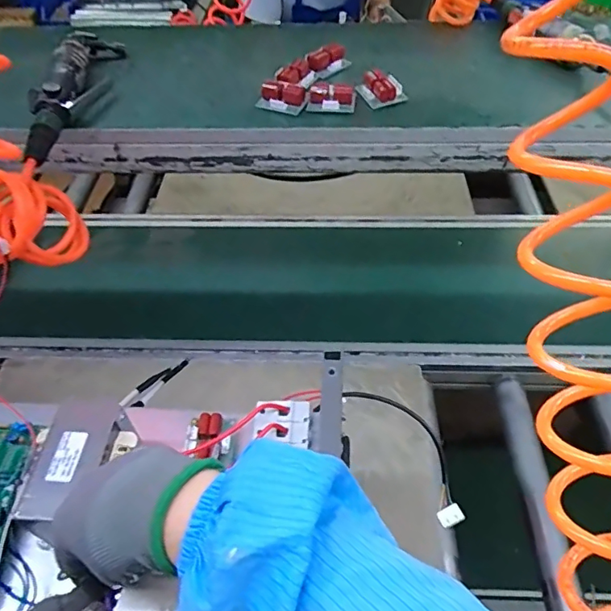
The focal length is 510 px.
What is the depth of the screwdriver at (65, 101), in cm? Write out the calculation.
Opposite edges: (100, 38), (24, 160)
Real span across the view ≈ 17.4 cm
Span in pixels = √((100 - 24)² + (160 - 38)²) = 144 px
Distance = focal length × real span / span in pixels = 510 × 17.4 / 144 = 61.6 cm
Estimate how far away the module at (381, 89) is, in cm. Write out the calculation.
Opposite edges: (358, 94), (399, 82)
Real span across the view ≈ 5.1 cm
Span in pixels = √((399 - 358)² + (94 - 82)²) = 43 px
Distance = focal length × real span / span in pixels = 510 × 5.1 / 43 = 60.5 cm
